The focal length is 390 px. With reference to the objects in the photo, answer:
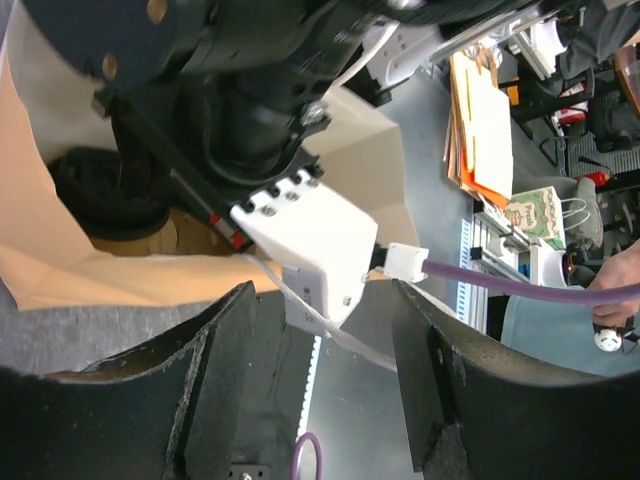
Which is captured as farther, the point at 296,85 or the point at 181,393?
the point at 296,85

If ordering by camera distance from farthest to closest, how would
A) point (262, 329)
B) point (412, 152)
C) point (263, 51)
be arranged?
point (412, 152) → point (262, 329) → point (263, 51)

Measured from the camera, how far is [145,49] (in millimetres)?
80

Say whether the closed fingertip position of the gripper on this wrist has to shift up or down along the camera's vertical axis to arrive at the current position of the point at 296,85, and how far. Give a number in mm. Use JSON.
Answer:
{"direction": "up", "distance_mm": 78}

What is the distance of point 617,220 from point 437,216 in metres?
3.425

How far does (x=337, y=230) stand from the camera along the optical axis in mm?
183

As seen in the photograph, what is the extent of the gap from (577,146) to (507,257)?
12.392 feet

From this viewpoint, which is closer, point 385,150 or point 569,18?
point 385,150

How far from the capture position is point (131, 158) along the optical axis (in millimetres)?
227

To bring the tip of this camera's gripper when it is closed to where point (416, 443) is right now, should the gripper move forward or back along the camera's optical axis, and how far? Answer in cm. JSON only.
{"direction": "back", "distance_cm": 4.1}

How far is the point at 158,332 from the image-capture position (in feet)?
1.335

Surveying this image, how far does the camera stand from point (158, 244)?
0.389 m

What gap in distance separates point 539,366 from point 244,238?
0.434 feet

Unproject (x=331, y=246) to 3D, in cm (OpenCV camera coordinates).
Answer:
(0.2, 0.2, 17.3)

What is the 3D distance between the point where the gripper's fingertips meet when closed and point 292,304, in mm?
39

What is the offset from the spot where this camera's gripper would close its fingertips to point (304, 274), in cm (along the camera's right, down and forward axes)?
(-0.8, -0.4, 2.2)

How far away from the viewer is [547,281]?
3.272 ft

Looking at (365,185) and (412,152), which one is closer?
(365,185)

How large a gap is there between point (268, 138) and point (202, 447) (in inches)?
4.79

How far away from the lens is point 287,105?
0.515 ft

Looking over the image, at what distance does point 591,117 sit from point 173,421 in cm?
446.2

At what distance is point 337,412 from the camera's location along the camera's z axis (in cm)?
54.9

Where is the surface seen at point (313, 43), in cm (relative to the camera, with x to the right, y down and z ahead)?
(-0.4, -6.9, 13.6)

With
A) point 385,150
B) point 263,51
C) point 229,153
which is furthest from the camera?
point 385,150

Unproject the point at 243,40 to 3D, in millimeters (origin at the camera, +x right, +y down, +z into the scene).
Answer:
(-20, -50, 96)

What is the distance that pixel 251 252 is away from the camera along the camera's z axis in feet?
0.634

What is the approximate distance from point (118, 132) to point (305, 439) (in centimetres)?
44.1
